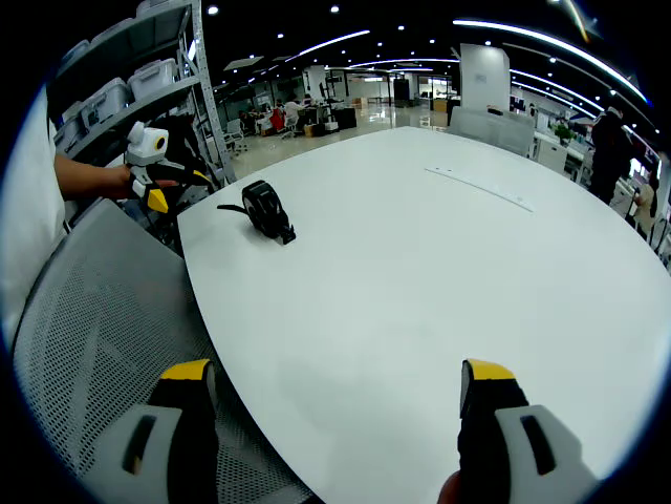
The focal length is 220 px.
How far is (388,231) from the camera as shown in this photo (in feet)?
1.084

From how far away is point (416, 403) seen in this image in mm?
153

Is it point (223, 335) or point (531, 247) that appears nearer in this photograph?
point (223, 335)

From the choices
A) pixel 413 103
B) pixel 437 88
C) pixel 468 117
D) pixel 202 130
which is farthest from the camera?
pixel 413 103

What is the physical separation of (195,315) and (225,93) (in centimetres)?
667.0

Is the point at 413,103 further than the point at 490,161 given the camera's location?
Yes

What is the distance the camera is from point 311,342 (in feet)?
0.693

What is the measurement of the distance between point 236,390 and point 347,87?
6.723 m

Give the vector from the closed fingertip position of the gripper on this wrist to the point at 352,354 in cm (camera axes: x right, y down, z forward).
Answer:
(0.8, 2.8, 7.2)

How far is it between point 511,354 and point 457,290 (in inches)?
4.00

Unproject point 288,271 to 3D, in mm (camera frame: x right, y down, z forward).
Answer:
(-69, 16, 292)

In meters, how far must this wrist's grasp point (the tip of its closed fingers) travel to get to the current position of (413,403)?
0.090

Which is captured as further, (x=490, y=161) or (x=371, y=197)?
(x=490, y=161)

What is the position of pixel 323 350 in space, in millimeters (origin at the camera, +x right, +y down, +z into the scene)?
(-16, 89, 204)

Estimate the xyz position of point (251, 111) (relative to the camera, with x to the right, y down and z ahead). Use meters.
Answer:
(-2.393, -3.965, 4.655)

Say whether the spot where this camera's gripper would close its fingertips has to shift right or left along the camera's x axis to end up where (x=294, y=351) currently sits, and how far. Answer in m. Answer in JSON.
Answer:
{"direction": "left", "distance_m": 0.050}

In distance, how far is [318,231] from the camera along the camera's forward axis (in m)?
0.350

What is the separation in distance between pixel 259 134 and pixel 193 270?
6130 mm

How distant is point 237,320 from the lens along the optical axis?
0.238m

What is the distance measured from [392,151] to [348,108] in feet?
14.251

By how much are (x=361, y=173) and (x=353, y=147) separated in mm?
277

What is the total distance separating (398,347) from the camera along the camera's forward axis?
0.197 meters

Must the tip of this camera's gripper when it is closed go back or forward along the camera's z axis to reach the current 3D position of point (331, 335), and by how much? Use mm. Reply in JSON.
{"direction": "forward", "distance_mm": 90}

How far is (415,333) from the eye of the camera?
205 mm

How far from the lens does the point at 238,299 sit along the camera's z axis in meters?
0.263

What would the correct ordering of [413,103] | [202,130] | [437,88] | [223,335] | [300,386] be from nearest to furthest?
[300,386], [223,335], [202,130], [437,88], [413,103]

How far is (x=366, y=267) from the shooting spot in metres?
0.280
